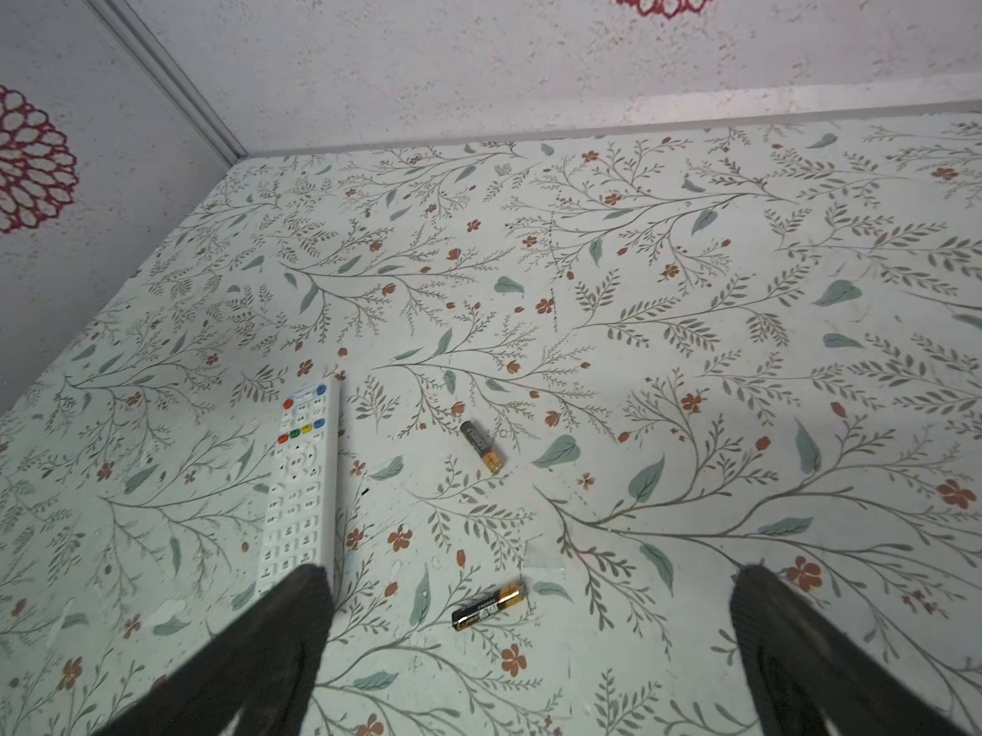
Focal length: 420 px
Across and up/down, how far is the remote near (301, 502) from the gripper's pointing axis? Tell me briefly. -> It's 16.3 cm to the left and 13.9 cm down.
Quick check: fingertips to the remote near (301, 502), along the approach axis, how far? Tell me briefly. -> Roughly 16.2 cm ahead of the tips.
